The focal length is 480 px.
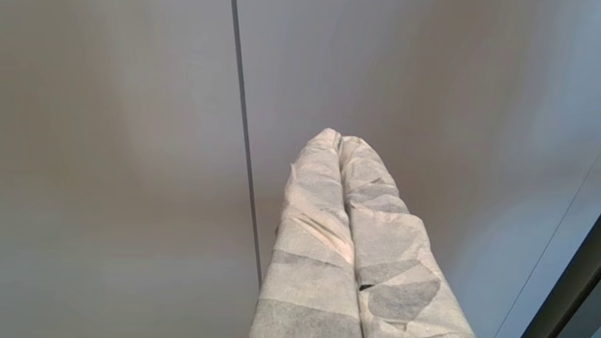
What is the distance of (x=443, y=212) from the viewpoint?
0.620m

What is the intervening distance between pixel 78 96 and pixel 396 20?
0.286 m

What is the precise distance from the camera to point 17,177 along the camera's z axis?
472mm

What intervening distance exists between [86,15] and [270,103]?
0.566ft

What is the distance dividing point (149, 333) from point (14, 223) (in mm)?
294

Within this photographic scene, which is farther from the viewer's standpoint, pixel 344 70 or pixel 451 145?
pixel 451 145

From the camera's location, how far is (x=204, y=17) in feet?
1.275

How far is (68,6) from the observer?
0.364m

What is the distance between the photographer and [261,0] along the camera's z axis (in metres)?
0.386

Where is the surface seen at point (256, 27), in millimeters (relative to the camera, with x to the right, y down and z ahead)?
(-37, -118, 401)

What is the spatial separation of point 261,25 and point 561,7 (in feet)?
0.905

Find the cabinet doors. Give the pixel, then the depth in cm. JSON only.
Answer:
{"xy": [48, 164], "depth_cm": 46.5}

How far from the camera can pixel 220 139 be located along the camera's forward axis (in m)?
0.478

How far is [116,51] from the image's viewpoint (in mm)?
395

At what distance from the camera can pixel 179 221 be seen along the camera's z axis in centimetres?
55.4

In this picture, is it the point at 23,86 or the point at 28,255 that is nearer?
the point at 23,86

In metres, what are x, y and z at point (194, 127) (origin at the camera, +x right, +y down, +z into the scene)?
(-0.102, -0.040, 0.462)

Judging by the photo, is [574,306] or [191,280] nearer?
[191,280]
